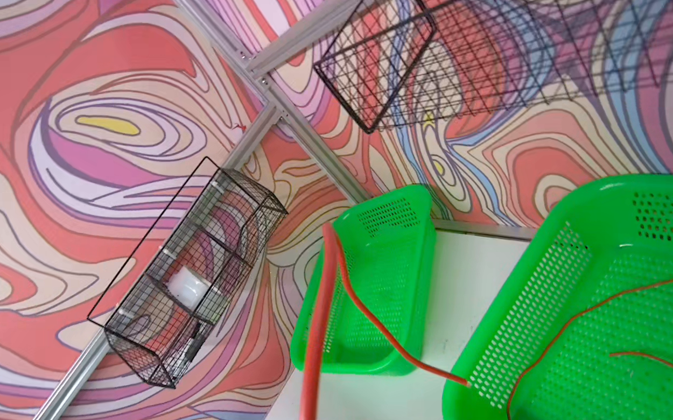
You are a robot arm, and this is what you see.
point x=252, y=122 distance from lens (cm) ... 78.8
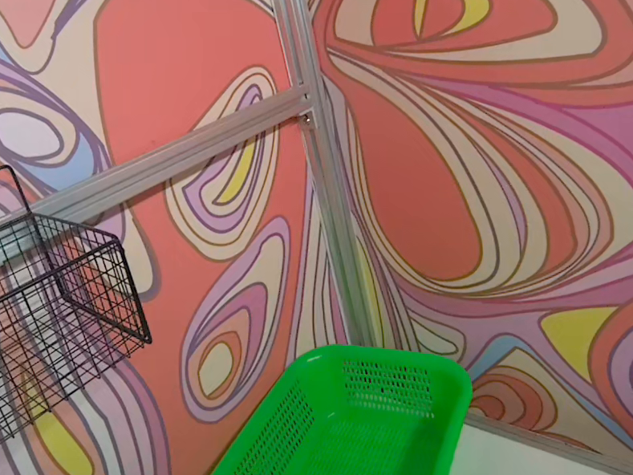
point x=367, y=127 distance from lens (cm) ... 74.3
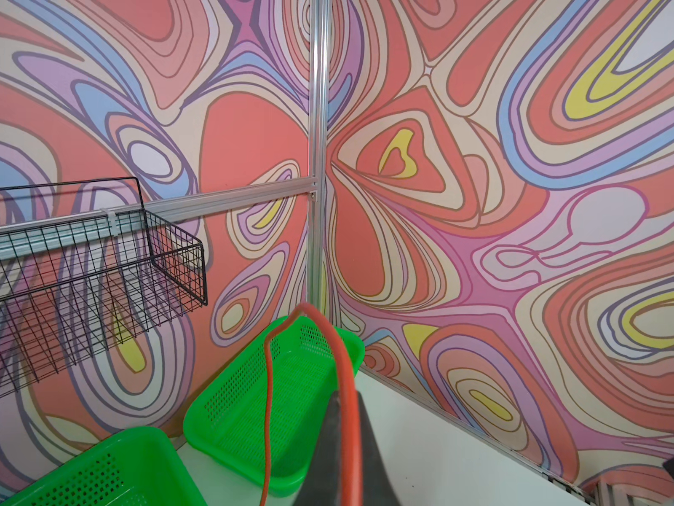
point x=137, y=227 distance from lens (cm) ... 42.2
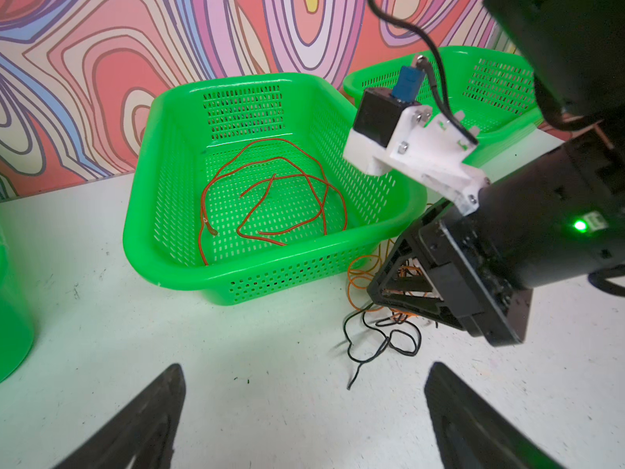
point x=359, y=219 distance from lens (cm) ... 34.4
